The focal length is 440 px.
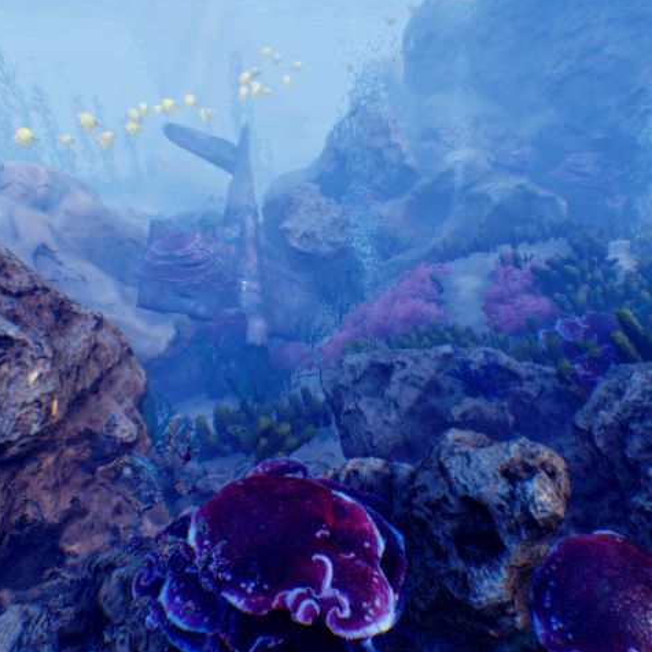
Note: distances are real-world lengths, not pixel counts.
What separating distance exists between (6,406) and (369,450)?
3.43 m

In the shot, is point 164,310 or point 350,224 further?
point 350,224

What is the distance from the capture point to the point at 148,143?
39.7 meters

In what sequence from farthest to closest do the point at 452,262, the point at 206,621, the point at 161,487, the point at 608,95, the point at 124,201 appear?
the point at 124,201 > the point at 608,95 > the point at 452,262 > the point at 161,487 > the point at 206,621

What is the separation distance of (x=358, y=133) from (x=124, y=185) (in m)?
18.9

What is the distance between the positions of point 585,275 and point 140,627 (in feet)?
26.7

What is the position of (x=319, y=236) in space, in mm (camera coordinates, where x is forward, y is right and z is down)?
(11168, -155, -2347)

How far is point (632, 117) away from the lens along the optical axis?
11.4 m

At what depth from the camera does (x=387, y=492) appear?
138 inches

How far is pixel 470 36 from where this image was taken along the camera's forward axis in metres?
14.5

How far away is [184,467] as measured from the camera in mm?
6042

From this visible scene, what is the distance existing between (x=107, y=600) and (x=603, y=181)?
46.2 feet

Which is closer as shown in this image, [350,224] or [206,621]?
[206,621]

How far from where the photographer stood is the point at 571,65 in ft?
41.0

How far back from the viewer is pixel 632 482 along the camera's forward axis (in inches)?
123

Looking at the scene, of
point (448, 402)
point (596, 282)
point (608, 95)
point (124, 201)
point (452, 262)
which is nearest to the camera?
point (448, 402)

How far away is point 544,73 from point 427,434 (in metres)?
13.9

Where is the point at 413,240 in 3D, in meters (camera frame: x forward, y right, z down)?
(13.29, 2.75, -2.68)

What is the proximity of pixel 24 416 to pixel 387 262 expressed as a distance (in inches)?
416

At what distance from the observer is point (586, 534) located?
2.71m

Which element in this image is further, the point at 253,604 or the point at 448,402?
the point at 448,402

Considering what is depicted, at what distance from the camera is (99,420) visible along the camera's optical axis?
414 cm

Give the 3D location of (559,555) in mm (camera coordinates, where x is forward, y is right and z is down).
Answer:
(2566, 1321, 1274)
